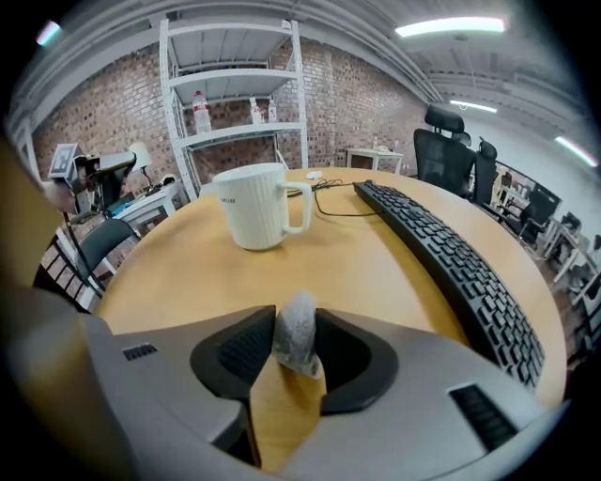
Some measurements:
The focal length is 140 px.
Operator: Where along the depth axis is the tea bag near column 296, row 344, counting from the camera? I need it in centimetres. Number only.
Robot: 8.8
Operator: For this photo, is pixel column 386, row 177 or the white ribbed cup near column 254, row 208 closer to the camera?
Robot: white ribbed cup near column 254, row 208
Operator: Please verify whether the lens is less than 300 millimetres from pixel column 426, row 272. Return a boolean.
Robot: true
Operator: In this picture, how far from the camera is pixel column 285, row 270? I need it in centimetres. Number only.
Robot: 15.7
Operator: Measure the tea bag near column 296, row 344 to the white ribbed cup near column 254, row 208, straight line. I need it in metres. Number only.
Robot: 0.132
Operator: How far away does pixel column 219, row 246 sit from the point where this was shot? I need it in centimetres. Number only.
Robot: 20.1
